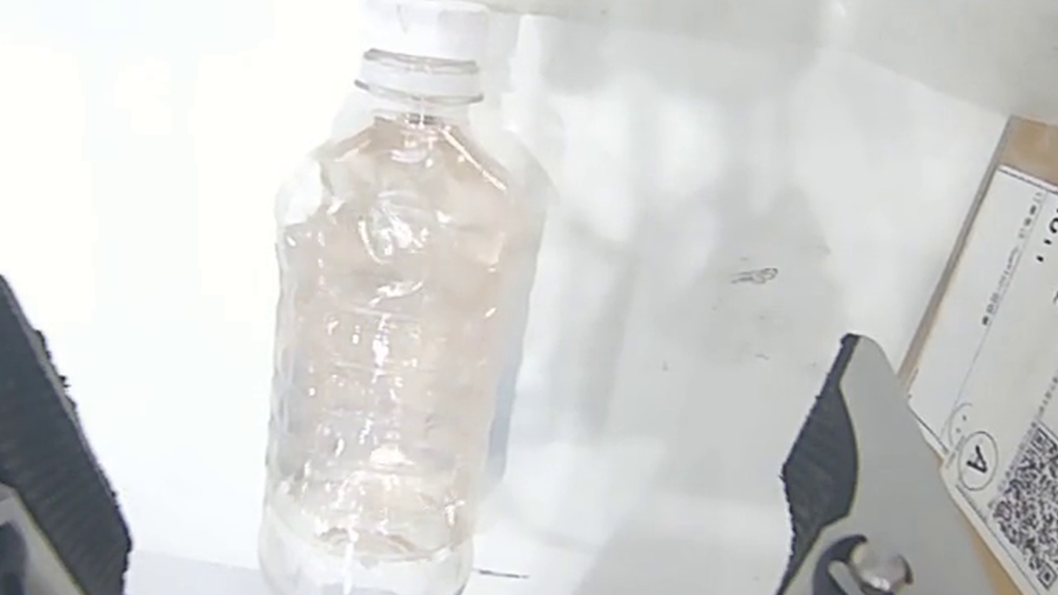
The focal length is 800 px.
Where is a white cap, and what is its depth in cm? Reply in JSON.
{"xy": [442, 29], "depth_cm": 17.8}
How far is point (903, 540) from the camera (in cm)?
8.7
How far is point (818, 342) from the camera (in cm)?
24.3
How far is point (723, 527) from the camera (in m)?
0.276
